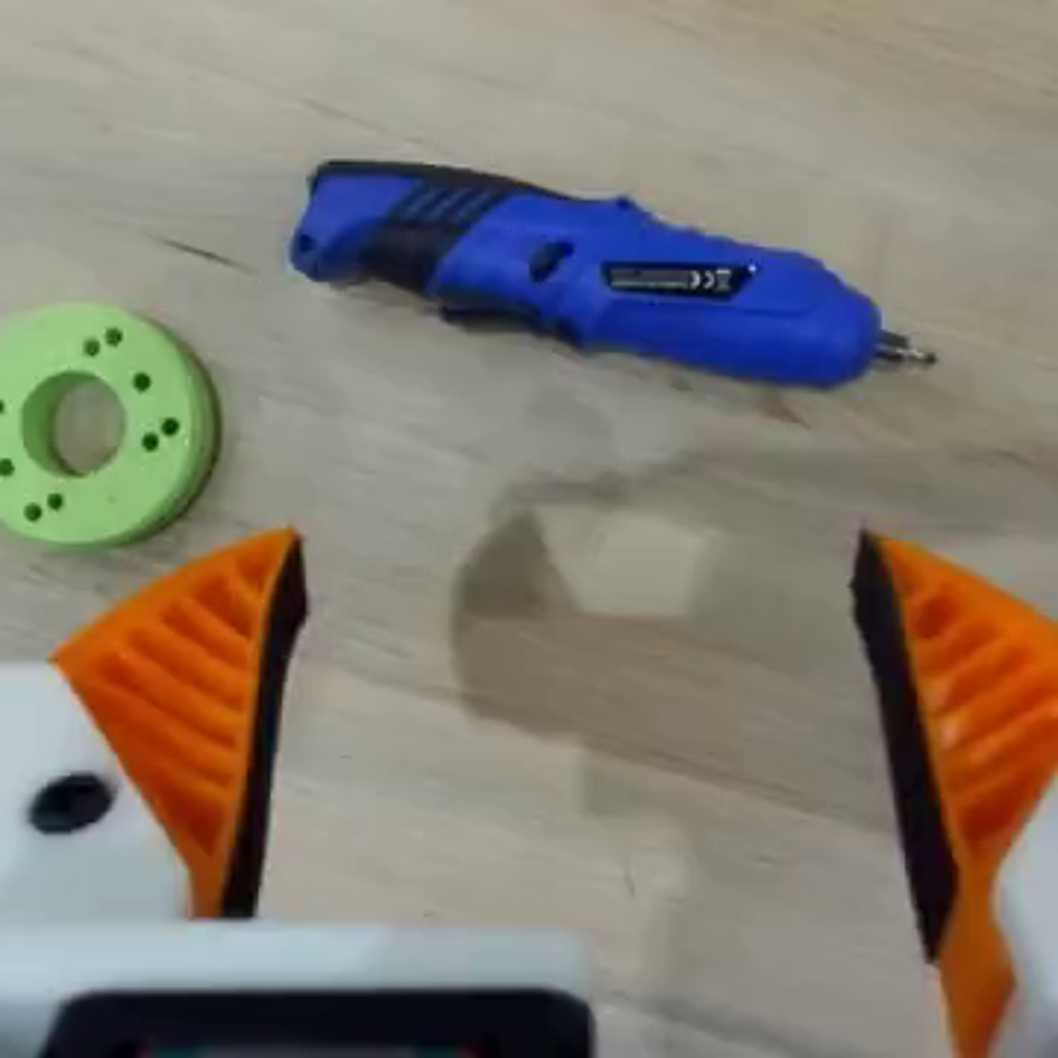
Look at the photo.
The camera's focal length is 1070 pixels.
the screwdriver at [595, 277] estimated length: 20.2 centimeters
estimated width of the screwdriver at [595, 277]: 5.2 centimeters
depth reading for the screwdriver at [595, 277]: 35.9 centimeters
